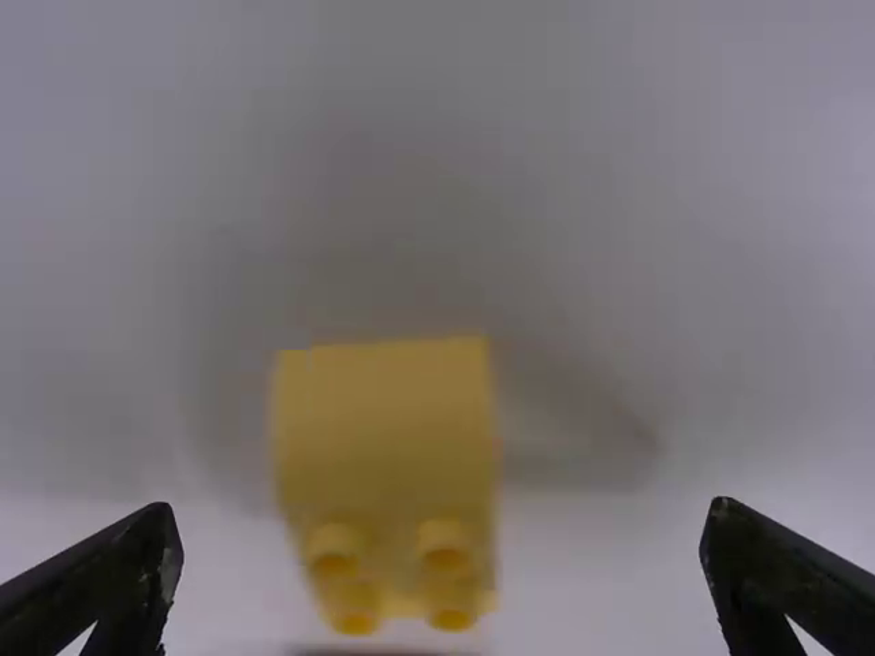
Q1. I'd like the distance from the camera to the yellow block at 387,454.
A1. Around 7.8 centimeters

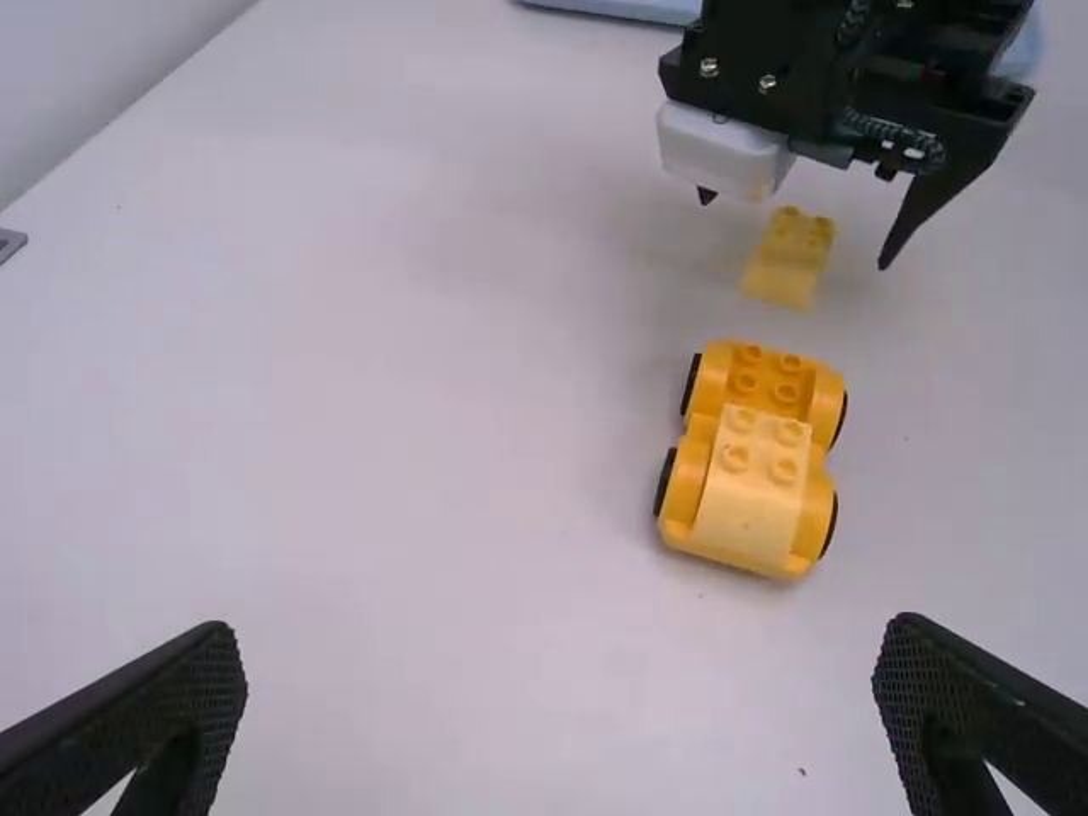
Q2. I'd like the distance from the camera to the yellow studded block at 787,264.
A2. Around 31.0 centimeters

